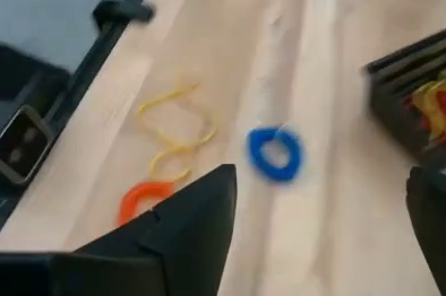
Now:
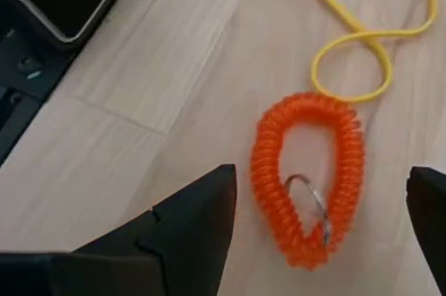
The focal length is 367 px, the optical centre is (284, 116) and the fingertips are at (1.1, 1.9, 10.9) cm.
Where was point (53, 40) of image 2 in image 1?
[13, 184]
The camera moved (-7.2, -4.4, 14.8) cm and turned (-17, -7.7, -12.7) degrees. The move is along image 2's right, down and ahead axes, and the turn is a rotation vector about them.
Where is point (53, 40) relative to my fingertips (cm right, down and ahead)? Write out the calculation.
In image 1: (13, 184)
Lens distortion: small, but the point shifts too little to triangulate reliably
Estimated depth ≈ 11.6 cm
Right of the camera = (x − centre x) × depth ÷ focal length = (53 − 284) × 11.6 ÷ 367 = -7.3 cm
Down from the camera = (y − centre y) × depth ÷ focal length = (40 − 116) × 11.6 ÷ 367 = -2.4 cm
Offset = (right, down, depth) − fingertips = (-7.3, -2.4, 11.6) − (1.1, 1.9, 10.9) = (-8.4, -4.3, 0.7) cm
Is that point where the fingertips would close? no
